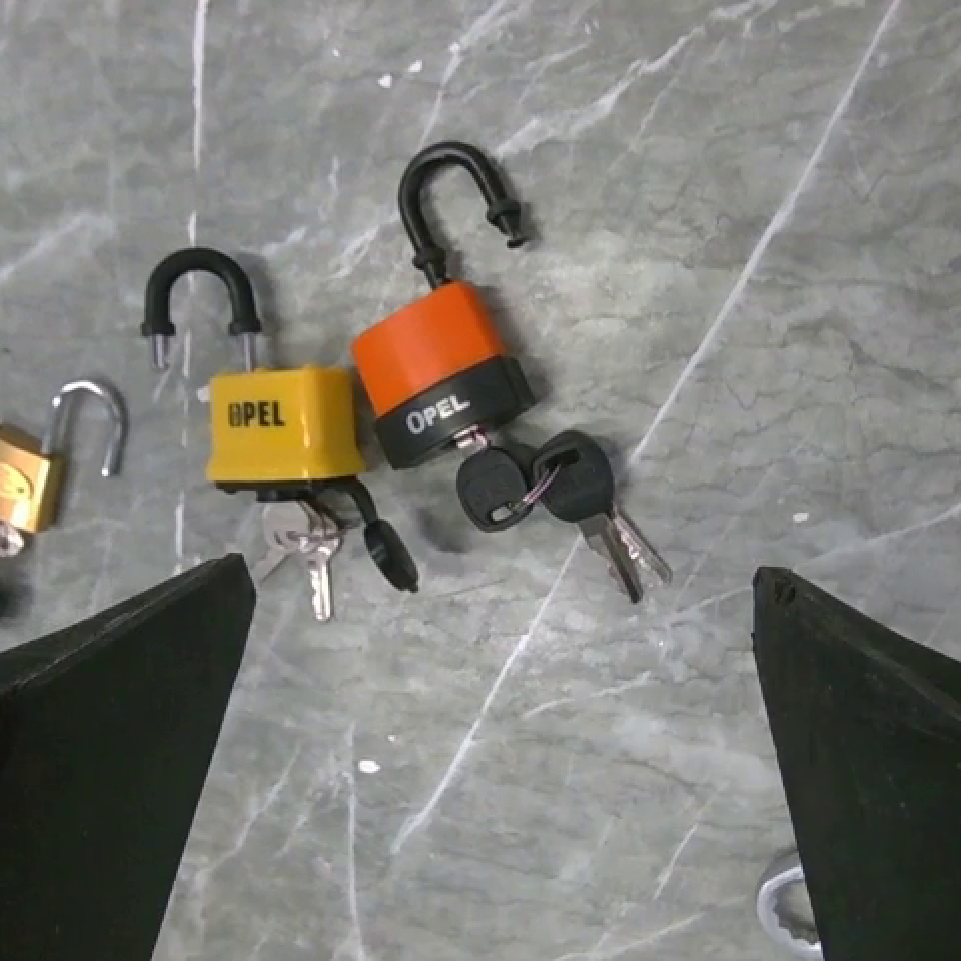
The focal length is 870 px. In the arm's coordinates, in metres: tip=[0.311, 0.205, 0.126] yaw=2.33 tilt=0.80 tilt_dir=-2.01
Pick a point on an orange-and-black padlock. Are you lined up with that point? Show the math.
Orange-and-black padlock: pixel (449, 391)
Spot straight below the gripper: (646, 488)
Error right in the picture ≈ -0.051 m
Error up in the picture ≈ 0.029 m
Picture right, in the arm's axes = (cos(yaw), sin(yaw)) = (cos(2.33), sin(2.33)) = (-0.688, 0.725)
Picture up, in the arm's axes = (-sin(yaw), cos(yaw)) = (-0.725, -0.688)
Move = error right · picture right + error up · picture up = -0.051 · (-0.688, 0.725) + 0.029 · (-0.725, -0.688) = (0.014, -0.057) m
New position = tip + move = (0.311, 0.205) + (0.014, -0.057) = (0.325, 0.148) m
Distance to move = √(0.014² + (-0.057)²) = 0.059 m
Lined up (within 0.02 m)? 0.059 ≥ 0.02, so no
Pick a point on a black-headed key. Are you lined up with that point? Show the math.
Black-headed key: pixel (571, 465)
Spot straight below the gripper: (646, 488)
Error right in the picture ≈ -0.019 m
Error up in the picture ≈ 0.008 m
Picture right, in the arm's axes = (cos(yaw), sin(yaw)) = (cos(2.33), sin(2.33)) = (-0.688, 0.725)
Picture up, in the arm's axes = (-sin(yaw), cos(yaw)) = (-0.725, -0.688)
Move = error right · picture right + error up · picture up = -0.019 · (-0.688, 0.725) + 0.008 · (-0.725, -0.688) = (0.007, -0.019) m
New position = tip + move = (0.311, 0.205) + (0.007, -0.019) = (0.318, 0.186) m
Distance to move = √(0.007² + (-0.019)²) = 0.02025 m
Lined up (within 0.02 m)? 0.02025 ≥ 0.02, so no
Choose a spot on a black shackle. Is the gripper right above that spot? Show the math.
Black shackle: pixel (449, 155)
Spot straight below the gripper: (646, 488)
Error right in the picture ≈ -0.058 m
Error up in the picture ≈ 0.098 m
Picture right, in the arm's axes = (cos(yaw), sin(yaw)) = (cos(2.33), sin(2.33)) = (-0.688, 0.725)
Picture up, in the arm's axes = (-sin(yaw), cos(yaw)) = (-0.725, -0.688)
Move = error right · picture right + error up · picture up = -0.058 · (-0.688, 0.725) + 0.098 · (-0.725, -0.688) = (-0.031, -0.109) m
New position = tip + move = (0.311, 0.205) + (-0.031, -0.109) = (0.280, 0.096) m
Distance to move = √((-0.031)² + (-0.109)²) = 0.113 m
Lined up (within 0.02 m)? 0.113 ≥ 0.02, so no
